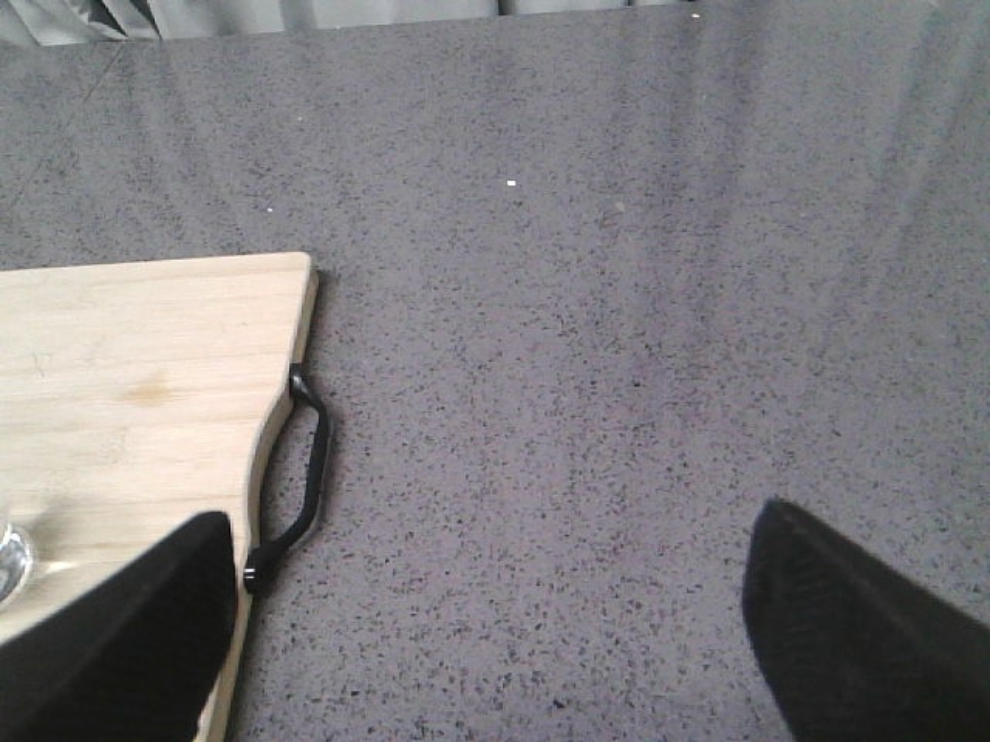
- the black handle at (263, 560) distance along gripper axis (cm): 15
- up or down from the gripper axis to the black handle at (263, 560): down
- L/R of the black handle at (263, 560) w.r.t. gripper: left
